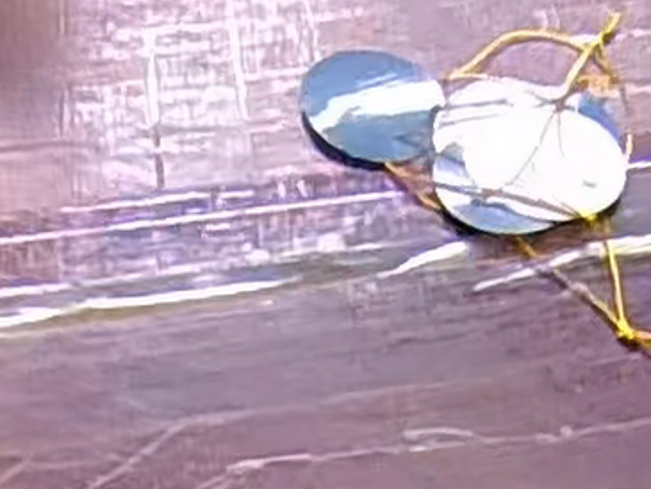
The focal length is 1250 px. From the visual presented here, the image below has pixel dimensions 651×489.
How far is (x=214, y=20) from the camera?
18.24 inches

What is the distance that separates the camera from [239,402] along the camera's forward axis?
0.370 metres

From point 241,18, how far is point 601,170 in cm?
14.5

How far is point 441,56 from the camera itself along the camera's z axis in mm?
452

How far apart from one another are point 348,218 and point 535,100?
83 millimetres

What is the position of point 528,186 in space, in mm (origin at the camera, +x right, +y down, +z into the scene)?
(67, -19, 413)

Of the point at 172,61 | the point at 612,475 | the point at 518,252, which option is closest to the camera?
the point at 612,475

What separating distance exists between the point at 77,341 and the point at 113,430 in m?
0.034

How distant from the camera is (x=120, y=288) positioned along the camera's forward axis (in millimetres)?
397

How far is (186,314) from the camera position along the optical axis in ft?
1.276

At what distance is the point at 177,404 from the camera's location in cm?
37.1

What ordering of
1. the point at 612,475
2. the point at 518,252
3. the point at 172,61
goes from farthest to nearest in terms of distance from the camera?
the point at 172,61 > the point at 518,252 > the point at 612,475

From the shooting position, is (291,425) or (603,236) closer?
(291,425)

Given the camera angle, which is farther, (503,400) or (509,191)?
(509,191)

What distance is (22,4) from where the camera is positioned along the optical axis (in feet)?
1.543

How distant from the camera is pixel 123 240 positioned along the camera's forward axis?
40.8cm

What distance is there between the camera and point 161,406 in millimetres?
370

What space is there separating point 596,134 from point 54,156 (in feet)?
0.606

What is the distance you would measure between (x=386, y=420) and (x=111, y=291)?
97 millimetres

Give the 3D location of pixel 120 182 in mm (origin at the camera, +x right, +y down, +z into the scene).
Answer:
(-69, -21, 422)

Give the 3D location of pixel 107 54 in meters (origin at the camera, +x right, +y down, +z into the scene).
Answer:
(-0.078, -0.068, 0.453)

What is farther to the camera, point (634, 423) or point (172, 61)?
point (172, 61)

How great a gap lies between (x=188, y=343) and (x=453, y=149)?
11.4 cm
